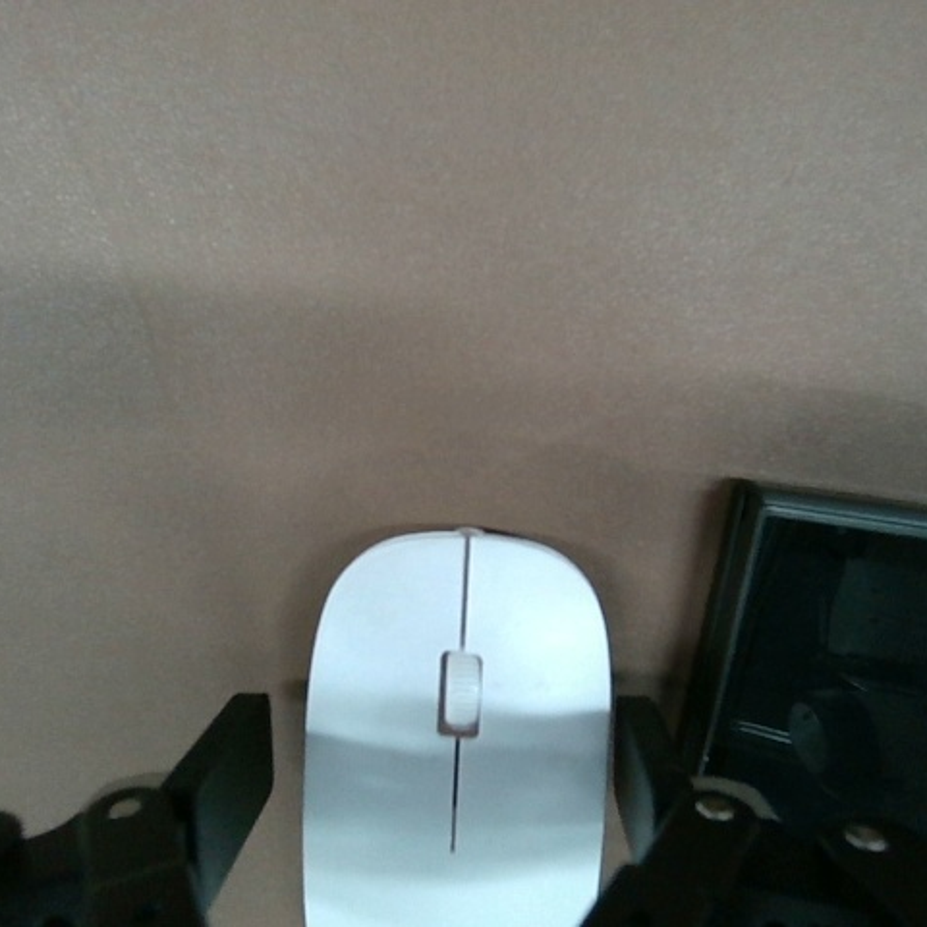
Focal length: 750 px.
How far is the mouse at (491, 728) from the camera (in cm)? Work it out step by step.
True size ≈ 5.5 cm
Edges: (306, 728), (609, 728)
Size in pixels = 609 - 306 = 303 px
Distance = focal length * true size / size in pixels = 750 * 5.5 / 303 = 13.6 cm
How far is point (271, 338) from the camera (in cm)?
14.1
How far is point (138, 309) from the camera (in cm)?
14.0
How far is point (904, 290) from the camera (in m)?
0.140
